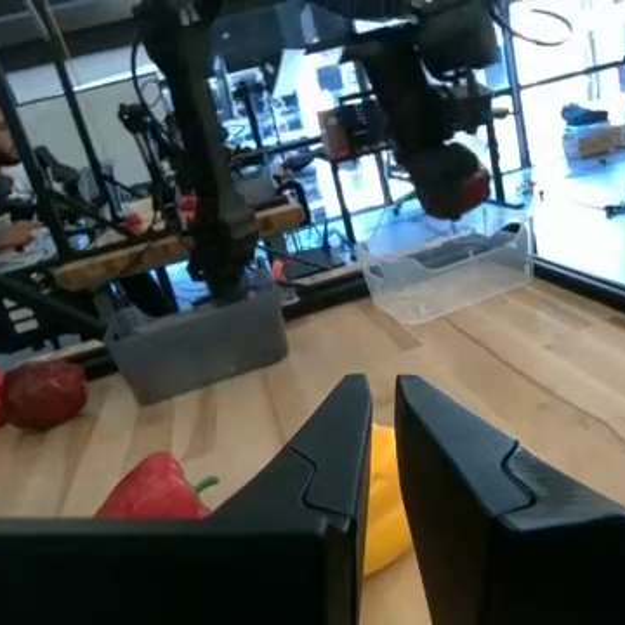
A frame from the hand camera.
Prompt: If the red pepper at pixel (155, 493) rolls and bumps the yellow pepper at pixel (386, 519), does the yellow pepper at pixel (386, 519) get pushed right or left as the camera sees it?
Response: right

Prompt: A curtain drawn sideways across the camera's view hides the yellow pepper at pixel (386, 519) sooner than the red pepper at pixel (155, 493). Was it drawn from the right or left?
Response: right

